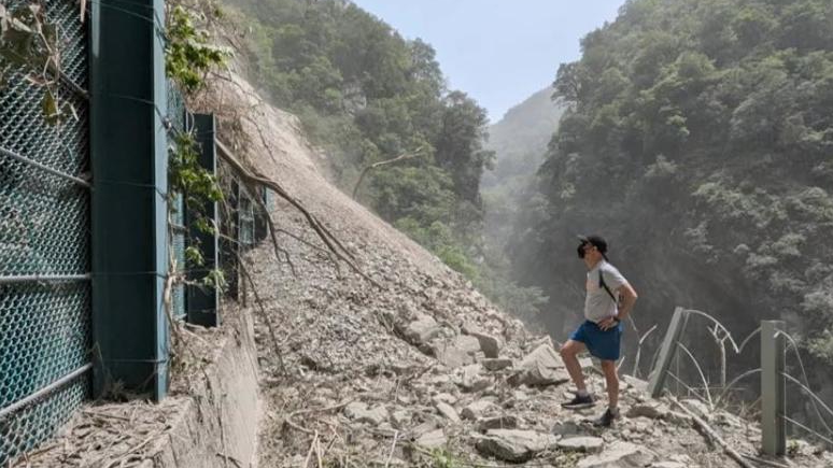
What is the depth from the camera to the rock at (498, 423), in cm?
388.5
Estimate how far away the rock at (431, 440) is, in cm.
355.8
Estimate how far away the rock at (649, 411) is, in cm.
426.2
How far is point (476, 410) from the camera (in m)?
4.13
